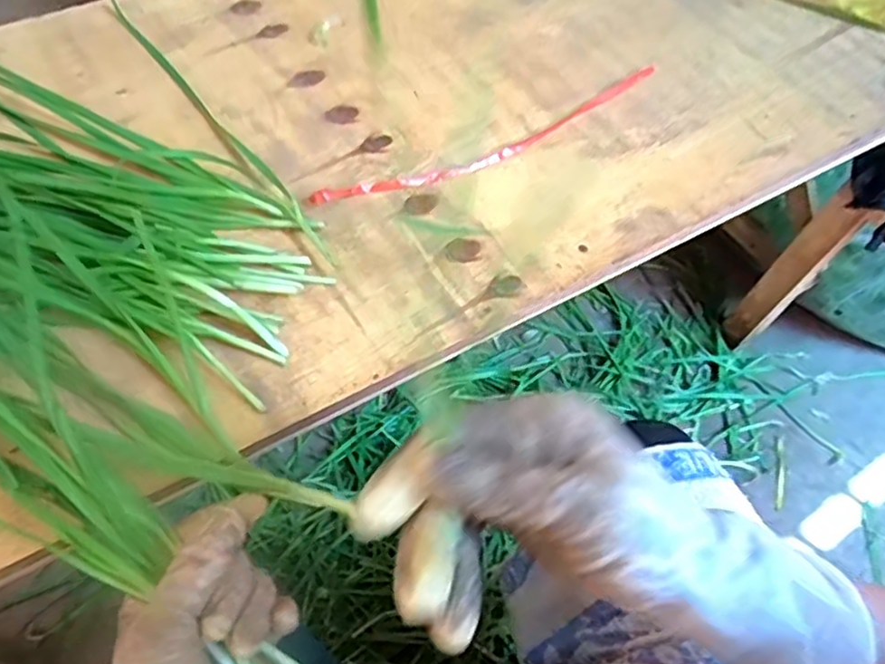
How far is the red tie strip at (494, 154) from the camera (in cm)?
51.8
